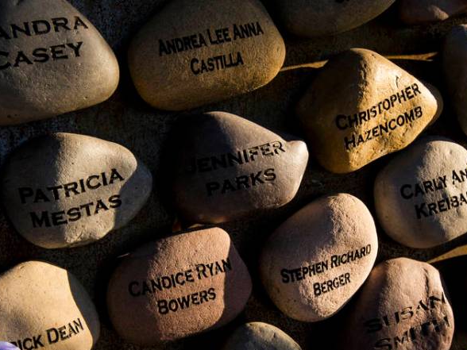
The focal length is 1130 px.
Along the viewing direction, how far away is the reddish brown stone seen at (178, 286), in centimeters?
90.4
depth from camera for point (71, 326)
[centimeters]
87.7
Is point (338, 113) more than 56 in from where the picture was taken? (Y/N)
N
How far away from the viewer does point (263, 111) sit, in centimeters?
94.0
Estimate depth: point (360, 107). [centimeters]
92.5
